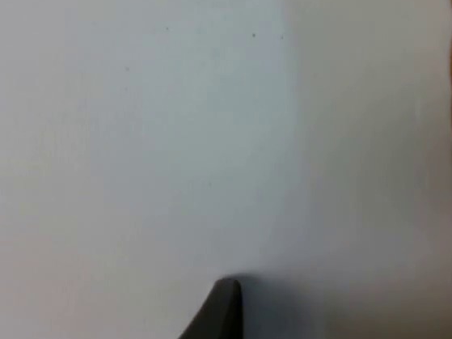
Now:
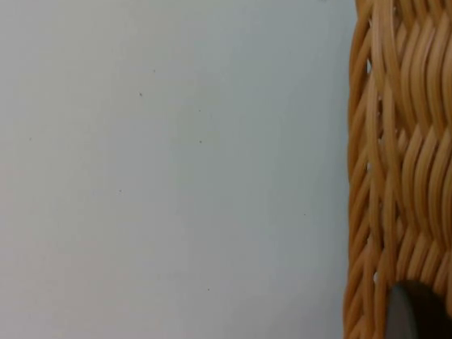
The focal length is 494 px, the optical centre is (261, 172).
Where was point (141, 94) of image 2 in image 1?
out of view
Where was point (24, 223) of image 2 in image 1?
out of view
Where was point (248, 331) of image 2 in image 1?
[97, 324]
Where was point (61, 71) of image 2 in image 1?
out of view
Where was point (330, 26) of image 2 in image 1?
out of view
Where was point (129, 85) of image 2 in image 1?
out of view
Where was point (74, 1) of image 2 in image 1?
out of view
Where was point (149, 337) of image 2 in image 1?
out of view
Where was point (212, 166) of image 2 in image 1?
out of view
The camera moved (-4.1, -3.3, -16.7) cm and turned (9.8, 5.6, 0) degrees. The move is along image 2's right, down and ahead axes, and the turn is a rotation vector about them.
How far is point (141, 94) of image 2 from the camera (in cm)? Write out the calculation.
Same point in image 1: out of view, so can't triangulate
Estimated depth ≈ 23.5 cm
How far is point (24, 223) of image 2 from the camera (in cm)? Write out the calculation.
Same point in image 1: out of view, so can't triangulate
Estimated depth ≈ 21.1 cm
